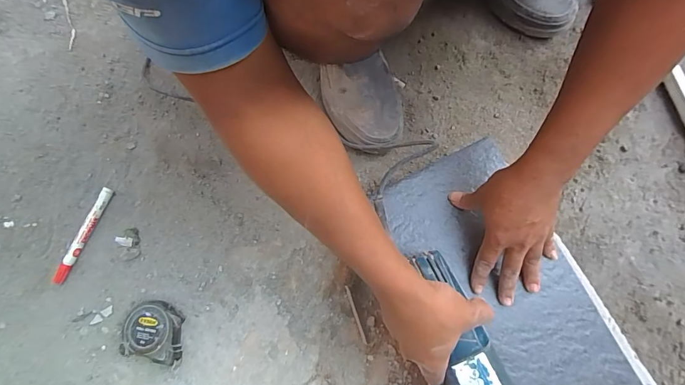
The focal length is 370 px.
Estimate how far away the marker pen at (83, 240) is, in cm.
54.9
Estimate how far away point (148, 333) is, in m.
0.477
